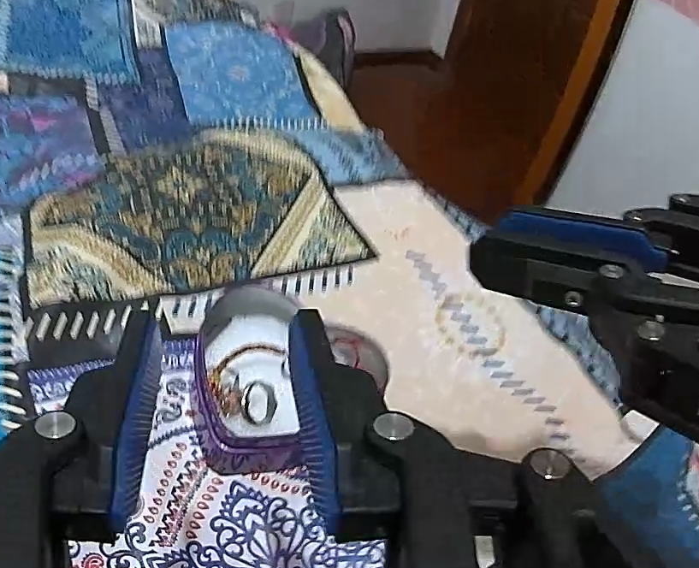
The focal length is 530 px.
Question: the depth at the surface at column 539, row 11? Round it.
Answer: 173 centimeters

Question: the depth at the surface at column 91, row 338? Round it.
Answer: 27 centimeters

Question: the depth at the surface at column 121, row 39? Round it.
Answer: 63 centimeters

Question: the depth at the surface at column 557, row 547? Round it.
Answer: 6 centimeters

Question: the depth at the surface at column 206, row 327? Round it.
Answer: 26 centimeters

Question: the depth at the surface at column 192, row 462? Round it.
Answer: 24 centimeters

